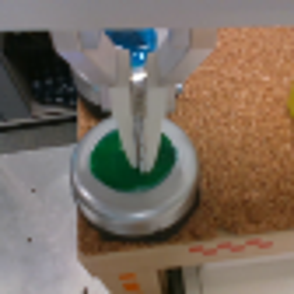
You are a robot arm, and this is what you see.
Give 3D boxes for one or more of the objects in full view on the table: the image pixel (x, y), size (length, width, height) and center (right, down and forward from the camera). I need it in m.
round silver metal tin: [127, 215]; [0.065, 0.056, 0.038]; [-0.006, 0.020, 0.197] m

